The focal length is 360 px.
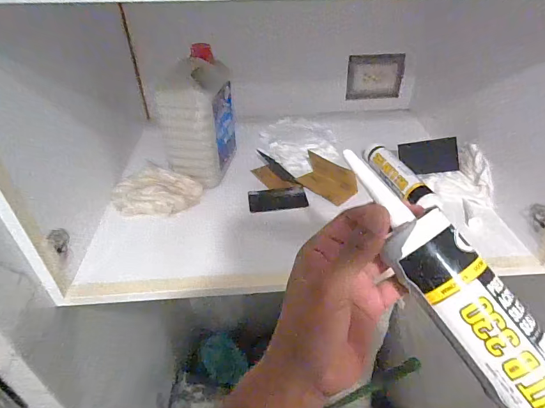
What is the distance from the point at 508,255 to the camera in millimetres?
612

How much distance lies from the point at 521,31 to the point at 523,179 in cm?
24.6

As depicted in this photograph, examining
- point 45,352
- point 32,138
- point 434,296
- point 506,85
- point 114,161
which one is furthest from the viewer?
point 114,161

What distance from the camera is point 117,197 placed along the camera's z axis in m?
0.74

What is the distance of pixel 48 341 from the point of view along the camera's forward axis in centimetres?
56.6

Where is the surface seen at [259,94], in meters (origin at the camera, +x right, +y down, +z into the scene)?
(-0.035, -0.303, 0.998)

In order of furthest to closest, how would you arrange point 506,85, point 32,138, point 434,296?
1. point 506,85
2. point 32,138
3. point 434,296

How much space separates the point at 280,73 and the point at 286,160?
0.978 ft

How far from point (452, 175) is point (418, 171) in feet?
0.22

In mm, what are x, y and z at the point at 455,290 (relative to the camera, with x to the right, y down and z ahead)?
(116, 54, 228)

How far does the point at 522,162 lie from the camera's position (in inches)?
24.46

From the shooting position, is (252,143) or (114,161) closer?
(114,161)

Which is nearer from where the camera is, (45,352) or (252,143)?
(45,352)

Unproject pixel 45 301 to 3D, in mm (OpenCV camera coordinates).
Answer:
(-334, 144, 542)

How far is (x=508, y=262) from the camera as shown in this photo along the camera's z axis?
0.61 m

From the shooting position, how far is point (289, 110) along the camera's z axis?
103.7cm

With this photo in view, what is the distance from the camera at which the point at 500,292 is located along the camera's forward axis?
0.23 m

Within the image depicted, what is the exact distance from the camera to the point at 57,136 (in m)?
0.57

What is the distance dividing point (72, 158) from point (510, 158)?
0.77 meters

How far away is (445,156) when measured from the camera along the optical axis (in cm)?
74.9

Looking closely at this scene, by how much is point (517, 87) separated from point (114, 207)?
0.77m

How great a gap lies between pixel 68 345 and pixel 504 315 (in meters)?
0.65

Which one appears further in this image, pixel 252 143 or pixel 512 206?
pixel 252 143
